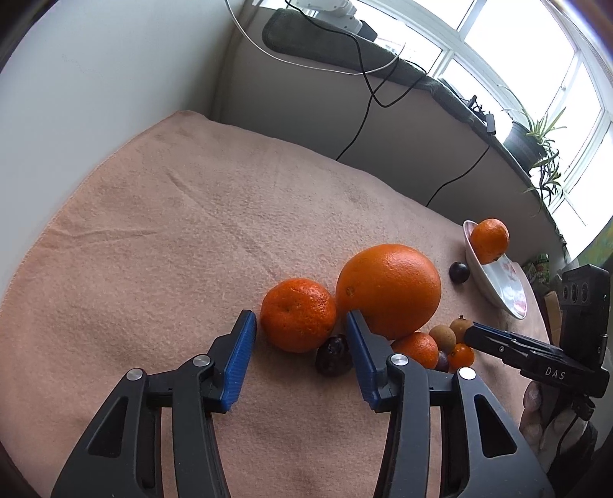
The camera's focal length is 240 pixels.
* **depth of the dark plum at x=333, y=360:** 4.6 in
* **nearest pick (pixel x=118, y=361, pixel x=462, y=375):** pixel x=462, y=375
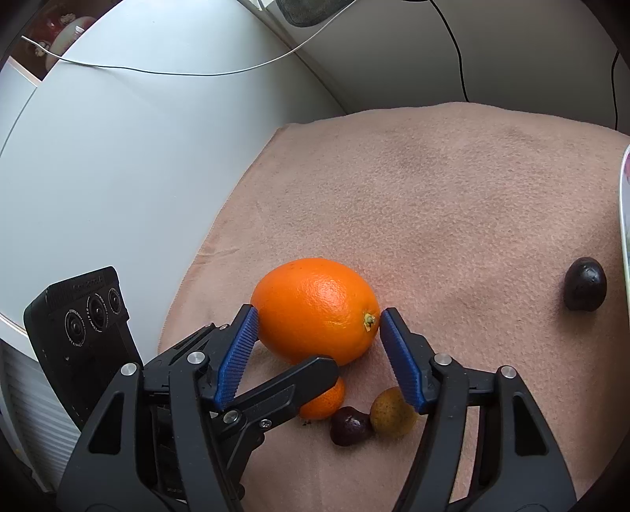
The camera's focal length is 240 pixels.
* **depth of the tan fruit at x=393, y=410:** 3.6 in
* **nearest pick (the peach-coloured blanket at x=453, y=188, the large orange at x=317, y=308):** the large orange
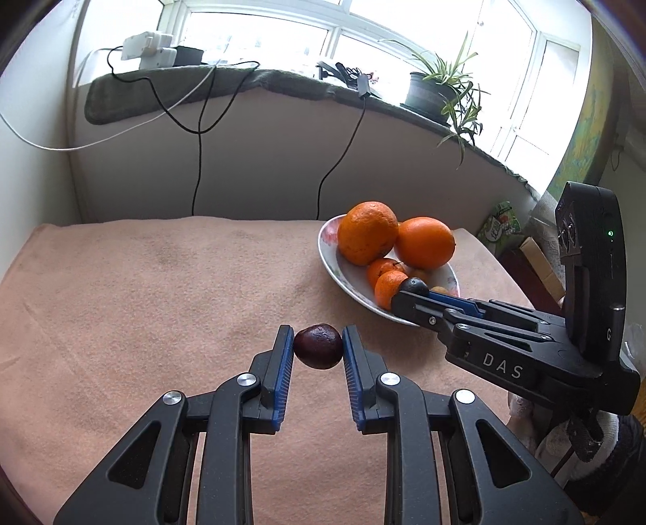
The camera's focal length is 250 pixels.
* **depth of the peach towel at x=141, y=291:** 7.4 in
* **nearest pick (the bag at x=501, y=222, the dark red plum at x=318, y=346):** the dark red plum
